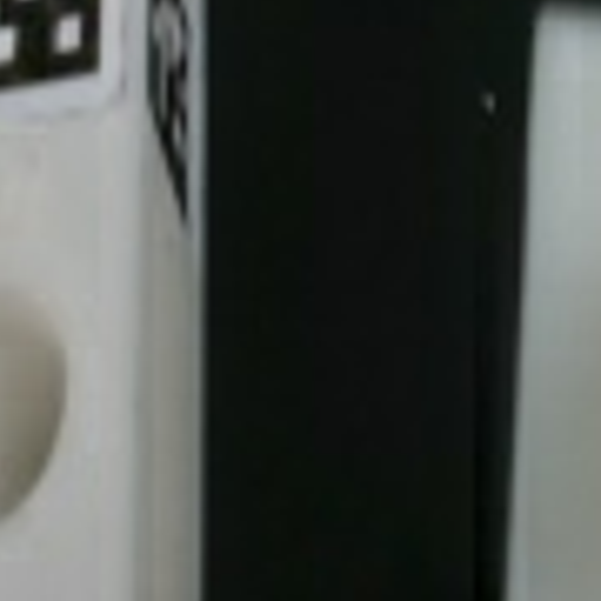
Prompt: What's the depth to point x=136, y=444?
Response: about 4.4 inches

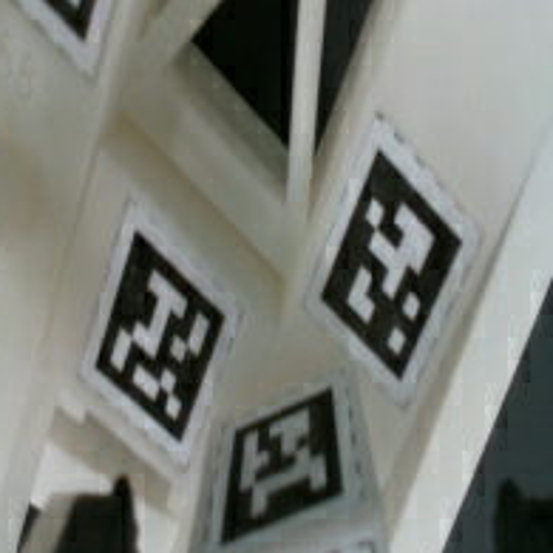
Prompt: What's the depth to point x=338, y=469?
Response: about 2.9 inches

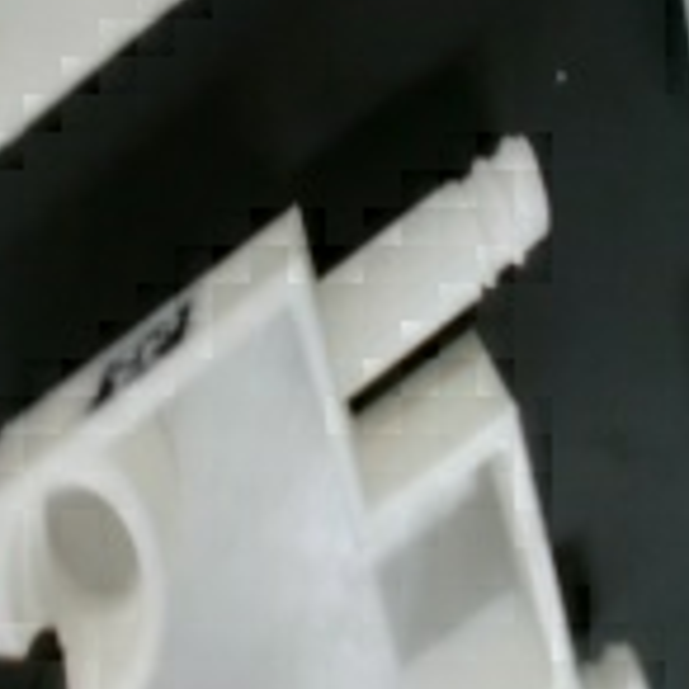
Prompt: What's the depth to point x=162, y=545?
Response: about 5.8 inches

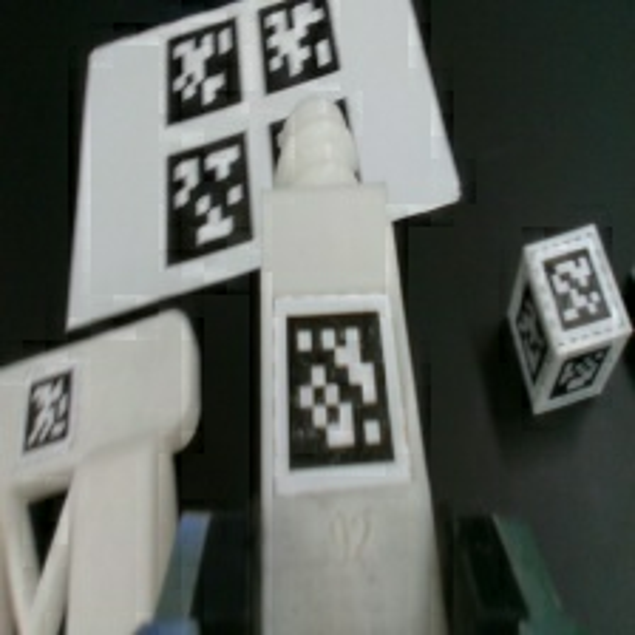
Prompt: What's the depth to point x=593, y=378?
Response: about 7.4 inches

